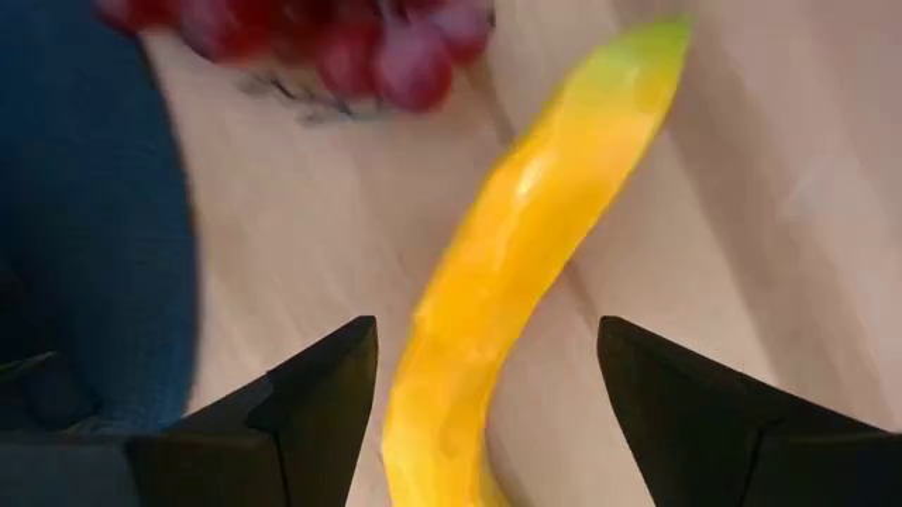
distance gripper fingertips→the yellow banana @ [522, 268]? Report lengths in centimetres.
-> 2.0 cm
